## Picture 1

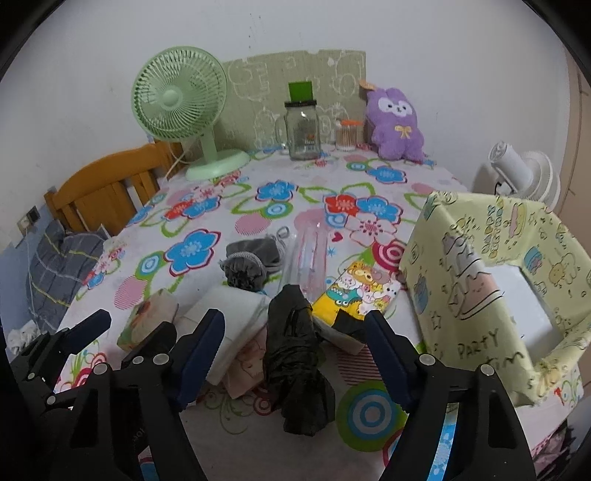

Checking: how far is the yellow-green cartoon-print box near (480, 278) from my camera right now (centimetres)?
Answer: 8.8 cm.
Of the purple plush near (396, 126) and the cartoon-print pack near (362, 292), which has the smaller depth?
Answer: The cartoon-print pack.
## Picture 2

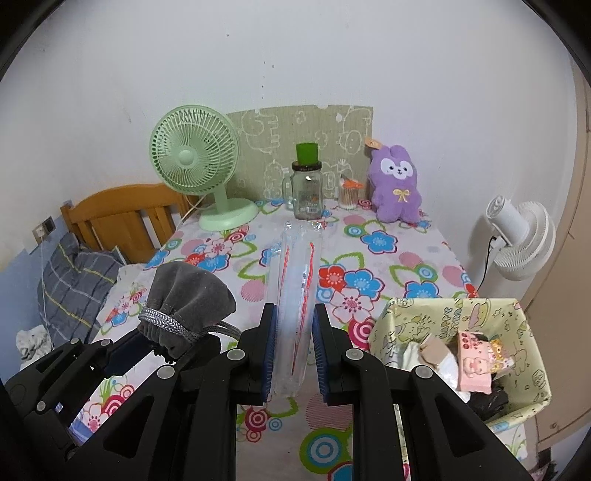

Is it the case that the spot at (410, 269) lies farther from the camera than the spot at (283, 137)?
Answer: No.
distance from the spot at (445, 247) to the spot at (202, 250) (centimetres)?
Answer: 55.7 cm.
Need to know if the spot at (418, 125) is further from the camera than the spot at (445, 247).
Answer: Yes.
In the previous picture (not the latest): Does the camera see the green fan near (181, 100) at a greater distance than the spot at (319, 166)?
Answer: No.
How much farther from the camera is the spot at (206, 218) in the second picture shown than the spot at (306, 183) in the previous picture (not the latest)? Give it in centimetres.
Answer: 18.8 cm.
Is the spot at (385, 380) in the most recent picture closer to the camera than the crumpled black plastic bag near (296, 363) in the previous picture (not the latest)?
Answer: Yes.
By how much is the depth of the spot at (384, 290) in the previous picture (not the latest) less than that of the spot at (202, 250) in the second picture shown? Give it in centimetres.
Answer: 31.2 cm.
